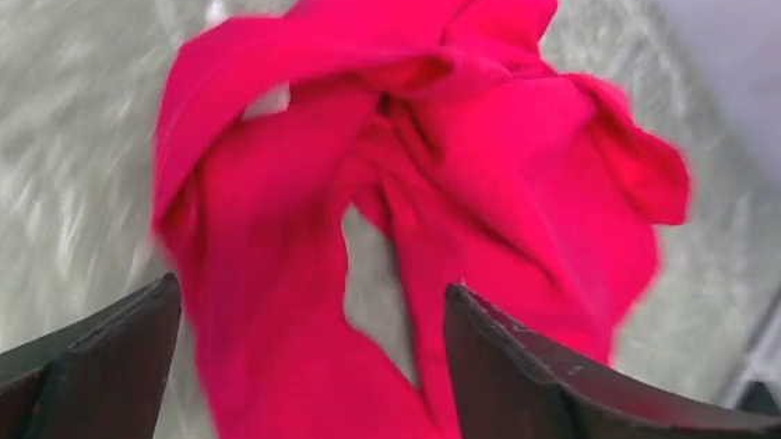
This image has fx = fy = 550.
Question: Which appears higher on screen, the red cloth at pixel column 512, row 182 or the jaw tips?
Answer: The red cloth at pixel column 512, row 182

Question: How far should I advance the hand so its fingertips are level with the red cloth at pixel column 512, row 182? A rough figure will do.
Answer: 11 centimetres

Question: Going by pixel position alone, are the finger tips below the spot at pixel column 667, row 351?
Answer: No

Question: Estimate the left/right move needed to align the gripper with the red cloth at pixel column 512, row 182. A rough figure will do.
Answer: Right: 9 centimetres

